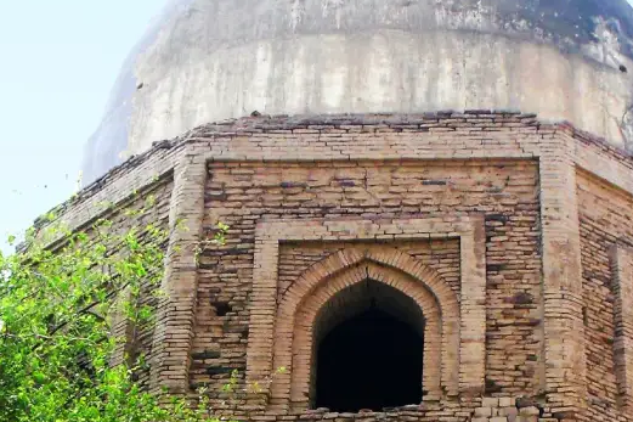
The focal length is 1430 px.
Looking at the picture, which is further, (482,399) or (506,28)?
(506,28)

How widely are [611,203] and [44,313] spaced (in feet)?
14.6

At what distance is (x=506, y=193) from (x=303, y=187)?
149 centimetres

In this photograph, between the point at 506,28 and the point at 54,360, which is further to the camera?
the point at 506,28

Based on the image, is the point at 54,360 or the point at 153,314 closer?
the point at 54,360

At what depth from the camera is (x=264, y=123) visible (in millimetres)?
10806

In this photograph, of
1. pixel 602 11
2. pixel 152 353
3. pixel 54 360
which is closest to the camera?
pixel 54 360

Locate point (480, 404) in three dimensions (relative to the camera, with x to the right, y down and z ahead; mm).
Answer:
(1091, 1287, 9459)

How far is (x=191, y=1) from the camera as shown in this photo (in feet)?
40.4

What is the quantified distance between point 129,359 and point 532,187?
3.14m

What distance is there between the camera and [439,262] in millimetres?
10130

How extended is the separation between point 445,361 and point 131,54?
15.3 feet

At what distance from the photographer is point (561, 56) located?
11.4 meters

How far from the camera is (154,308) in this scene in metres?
10.2

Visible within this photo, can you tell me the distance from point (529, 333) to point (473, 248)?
0.77 meters

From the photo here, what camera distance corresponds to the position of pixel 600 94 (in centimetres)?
1146

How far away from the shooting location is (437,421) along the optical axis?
9420 millimetres

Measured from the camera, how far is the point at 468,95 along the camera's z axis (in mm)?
11039

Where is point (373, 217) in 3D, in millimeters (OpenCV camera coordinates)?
(412, 44, 10298)

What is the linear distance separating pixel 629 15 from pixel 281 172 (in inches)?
149

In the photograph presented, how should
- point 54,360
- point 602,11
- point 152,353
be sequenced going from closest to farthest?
1. point 54,360
2. point 152,353
3. point 602,11

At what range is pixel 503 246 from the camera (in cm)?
1009

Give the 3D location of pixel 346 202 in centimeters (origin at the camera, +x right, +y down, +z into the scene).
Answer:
(22, -6, 1041)
